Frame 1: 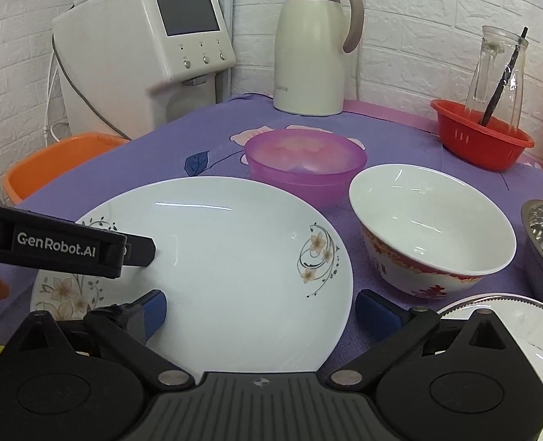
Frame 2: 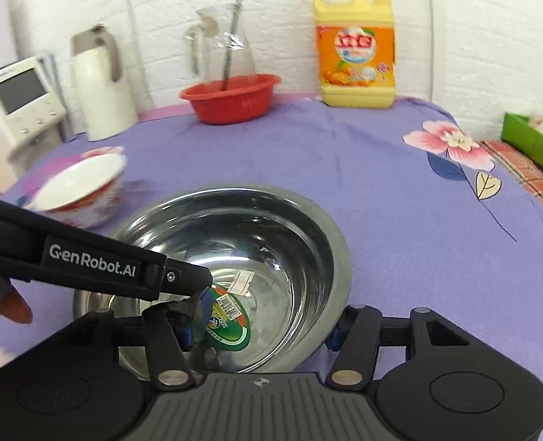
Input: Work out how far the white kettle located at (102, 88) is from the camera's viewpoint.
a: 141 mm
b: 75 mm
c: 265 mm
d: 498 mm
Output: d
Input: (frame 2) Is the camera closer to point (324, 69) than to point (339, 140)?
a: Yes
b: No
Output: b
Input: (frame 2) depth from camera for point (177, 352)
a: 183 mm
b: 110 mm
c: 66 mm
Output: c
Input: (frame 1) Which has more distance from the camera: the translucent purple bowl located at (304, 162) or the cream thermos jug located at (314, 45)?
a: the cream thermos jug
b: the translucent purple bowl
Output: a
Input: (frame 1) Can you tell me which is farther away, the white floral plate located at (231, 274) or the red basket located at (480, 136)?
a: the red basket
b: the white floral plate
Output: a
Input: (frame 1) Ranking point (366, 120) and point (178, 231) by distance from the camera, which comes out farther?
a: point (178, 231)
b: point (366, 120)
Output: b
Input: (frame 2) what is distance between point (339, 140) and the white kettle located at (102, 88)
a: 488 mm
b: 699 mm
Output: a
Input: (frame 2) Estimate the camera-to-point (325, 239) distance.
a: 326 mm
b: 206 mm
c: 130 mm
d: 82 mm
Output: c
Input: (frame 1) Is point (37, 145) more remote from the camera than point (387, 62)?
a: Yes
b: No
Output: a
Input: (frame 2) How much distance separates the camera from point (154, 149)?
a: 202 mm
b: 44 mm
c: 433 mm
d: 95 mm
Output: c
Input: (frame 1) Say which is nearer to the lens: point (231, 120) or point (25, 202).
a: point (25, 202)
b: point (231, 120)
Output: a
